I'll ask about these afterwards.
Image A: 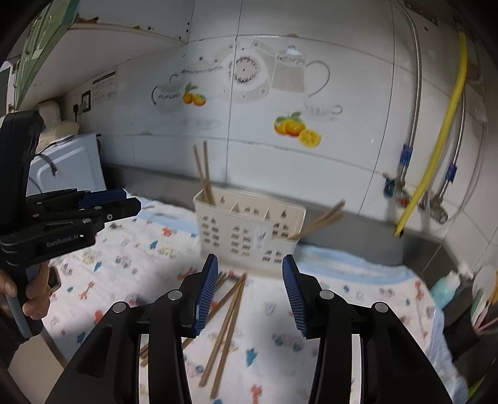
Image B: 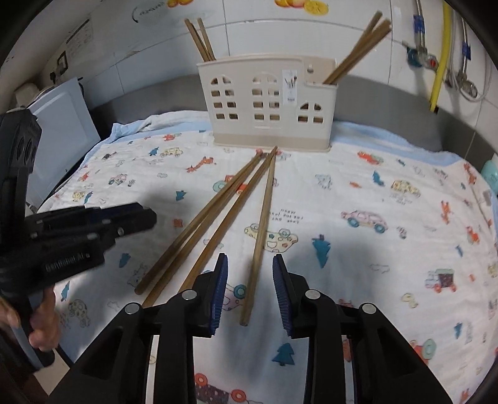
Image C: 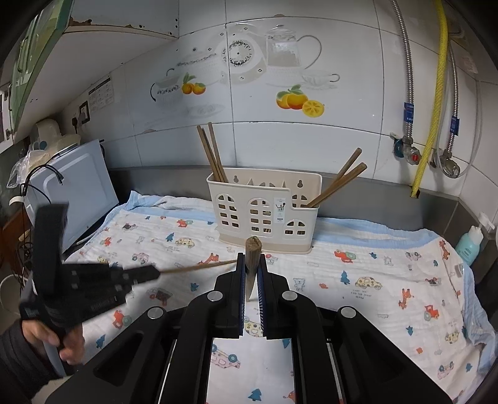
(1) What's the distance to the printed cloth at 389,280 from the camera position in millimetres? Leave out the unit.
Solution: 270
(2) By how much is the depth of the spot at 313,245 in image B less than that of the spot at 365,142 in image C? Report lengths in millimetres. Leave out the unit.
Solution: 169
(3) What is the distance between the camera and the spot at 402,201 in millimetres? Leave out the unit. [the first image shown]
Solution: 281
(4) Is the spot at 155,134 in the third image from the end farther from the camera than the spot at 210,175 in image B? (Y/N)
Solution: Y
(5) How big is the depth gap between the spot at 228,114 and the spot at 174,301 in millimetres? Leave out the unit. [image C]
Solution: 111
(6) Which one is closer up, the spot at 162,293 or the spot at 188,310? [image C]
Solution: spot at 188,310
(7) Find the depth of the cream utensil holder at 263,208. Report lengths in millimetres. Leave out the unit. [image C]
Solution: 316
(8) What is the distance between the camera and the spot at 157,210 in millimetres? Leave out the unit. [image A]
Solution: 506
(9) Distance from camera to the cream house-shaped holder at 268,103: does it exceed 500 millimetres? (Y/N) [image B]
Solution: N
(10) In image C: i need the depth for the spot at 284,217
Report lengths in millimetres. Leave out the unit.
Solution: 316
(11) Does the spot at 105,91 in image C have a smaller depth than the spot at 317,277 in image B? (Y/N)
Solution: N
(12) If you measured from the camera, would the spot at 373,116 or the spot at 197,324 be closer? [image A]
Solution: spot at 197,324
